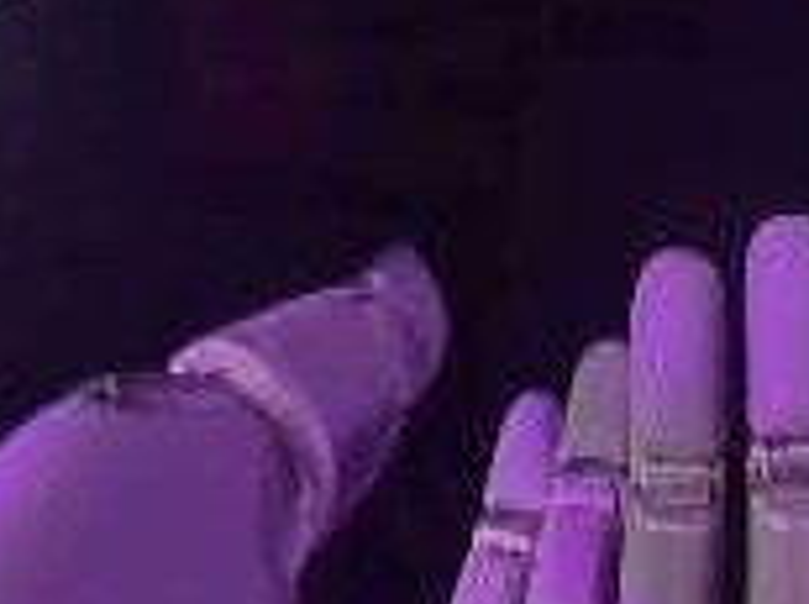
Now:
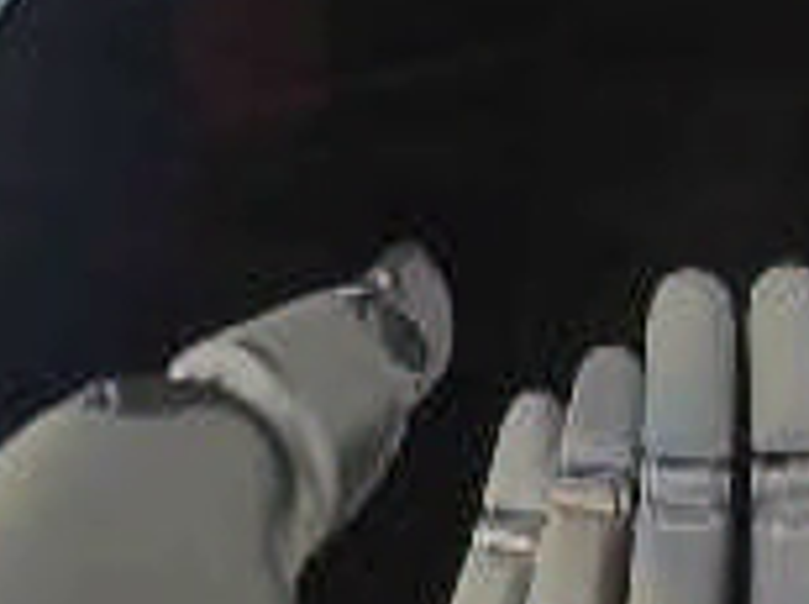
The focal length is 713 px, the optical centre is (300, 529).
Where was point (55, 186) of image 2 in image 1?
[47, 151]
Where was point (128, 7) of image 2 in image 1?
out of view
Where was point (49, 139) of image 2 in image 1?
[43, 104]
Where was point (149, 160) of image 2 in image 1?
[143, 129]
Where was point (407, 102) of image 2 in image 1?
[401, 83]
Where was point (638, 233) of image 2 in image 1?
[624, 222]
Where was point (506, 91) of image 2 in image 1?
[500, 78]
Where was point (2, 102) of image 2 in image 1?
out of view
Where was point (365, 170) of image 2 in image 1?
[357, 148]
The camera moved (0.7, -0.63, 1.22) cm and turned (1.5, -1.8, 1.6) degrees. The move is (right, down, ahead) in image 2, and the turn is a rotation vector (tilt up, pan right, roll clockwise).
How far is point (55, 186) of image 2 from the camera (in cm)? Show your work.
Match in image 1: (47, 151)
Lens distortion: too large to triangulate
Depth by eye ≈ 100.0 cm
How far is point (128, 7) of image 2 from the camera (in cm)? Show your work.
Match in image 1: out of view, so can't triangulate
Depth by eye ≈ 104.6 cm
